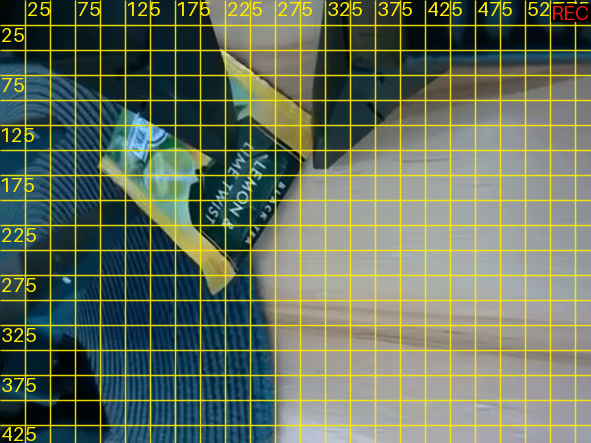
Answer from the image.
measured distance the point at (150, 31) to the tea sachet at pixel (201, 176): 6.6 cm
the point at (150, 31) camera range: 6.1 cm
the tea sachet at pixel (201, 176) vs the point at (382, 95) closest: the point at (382, 95)
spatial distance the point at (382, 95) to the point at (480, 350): 6.0 cm
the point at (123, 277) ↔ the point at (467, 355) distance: 13.9 cm
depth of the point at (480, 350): 8.6 cm
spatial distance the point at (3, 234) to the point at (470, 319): 24.5 cm
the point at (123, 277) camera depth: 17.1 cm
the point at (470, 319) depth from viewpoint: 8.7 cm
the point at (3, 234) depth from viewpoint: 22.6 cm
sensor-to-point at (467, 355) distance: 8.8 cm
